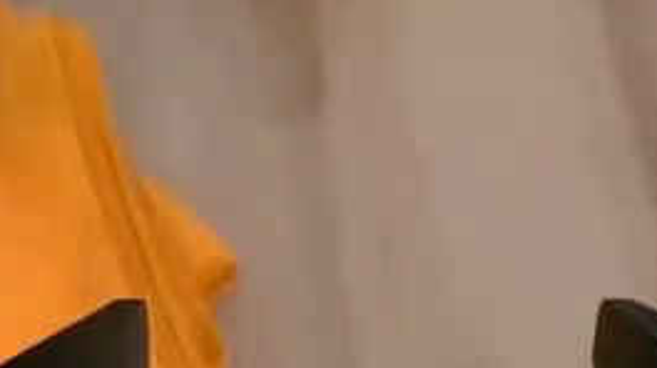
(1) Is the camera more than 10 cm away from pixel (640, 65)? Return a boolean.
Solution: True
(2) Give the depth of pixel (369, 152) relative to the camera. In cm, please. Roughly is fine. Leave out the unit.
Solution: 28
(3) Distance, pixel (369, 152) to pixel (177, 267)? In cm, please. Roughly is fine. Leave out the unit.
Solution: 8
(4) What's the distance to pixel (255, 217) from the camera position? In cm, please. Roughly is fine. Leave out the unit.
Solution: 26
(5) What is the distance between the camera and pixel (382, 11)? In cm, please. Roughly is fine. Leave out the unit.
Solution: 30
